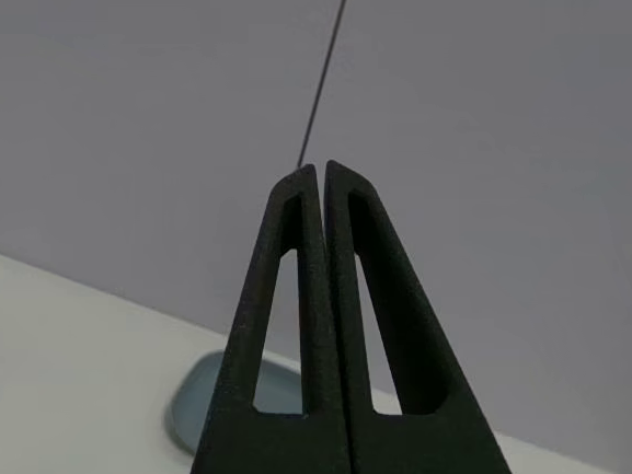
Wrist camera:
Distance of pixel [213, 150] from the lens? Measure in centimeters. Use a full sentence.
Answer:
From the viewpoint of this photo, pixel [213, 150] is 63.9 centimeters away.
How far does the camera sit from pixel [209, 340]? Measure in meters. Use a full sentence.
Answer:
Along the camera's viewing axis, pixel [209, 340] is 0.721 meters out.
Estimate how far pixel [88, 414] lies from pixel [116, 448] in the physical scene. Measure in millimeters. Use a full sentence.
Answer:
In the real scene, pixel [116, 448] and pixel [88, 414] are separated by 44 millimeters, point to point.
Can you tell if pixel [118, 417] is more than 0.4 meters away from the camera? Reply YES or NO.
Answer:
YES
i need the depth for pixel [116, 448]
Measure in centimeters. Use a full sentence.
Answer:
Pixel [116, 448] has a depth from the camera of 57.2 centimeters.
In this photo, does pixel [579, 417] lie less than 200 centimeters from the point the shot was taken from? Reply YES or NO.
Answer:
YES
